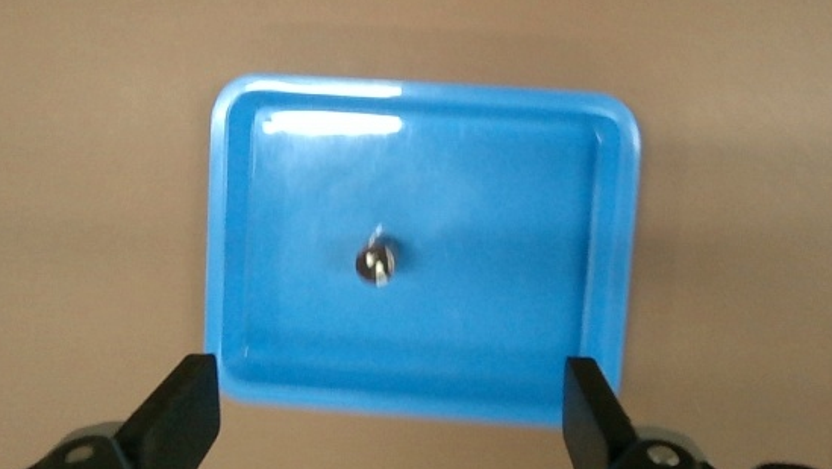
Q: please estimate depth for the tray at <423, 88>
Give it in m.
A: Roughly 0.448 m.
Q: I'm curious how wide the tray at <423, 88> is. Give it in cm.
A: Roughly 33.5 cm.
